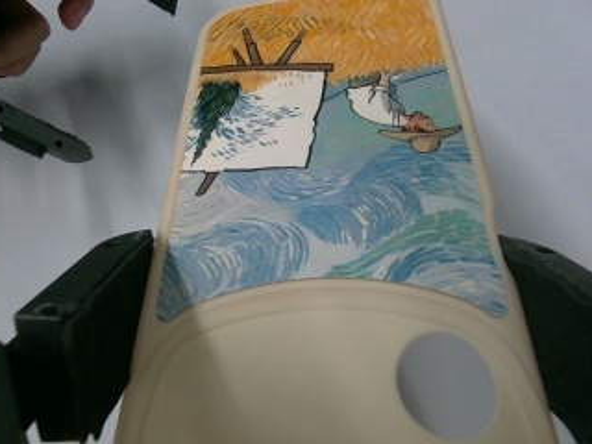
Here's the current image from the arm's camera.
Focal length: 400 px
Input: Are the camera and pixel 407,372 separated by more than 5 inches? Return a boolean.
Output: false
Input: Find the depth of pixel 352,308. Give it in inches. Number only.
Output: 2.8
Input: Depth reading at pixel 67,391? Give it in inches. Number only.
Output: 2.2
